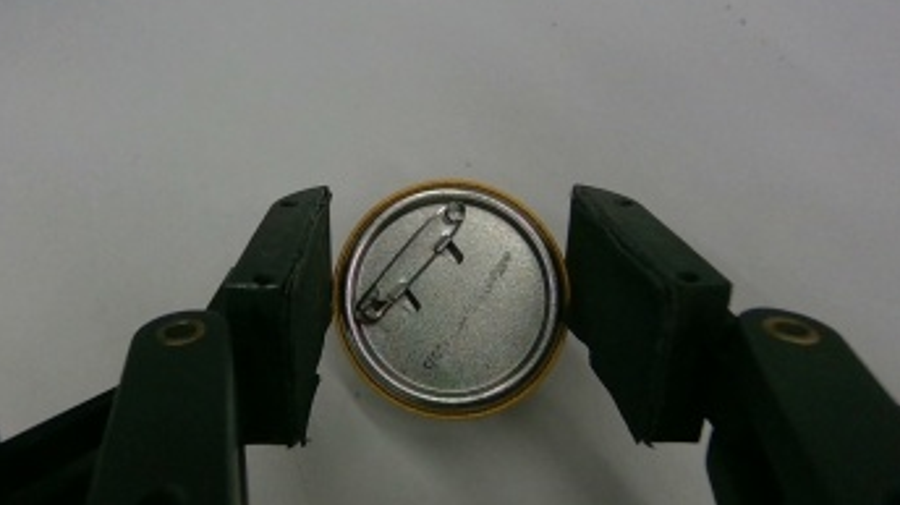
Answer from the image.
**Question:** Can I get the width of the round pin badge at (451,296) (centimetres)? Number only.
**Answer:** 3.6

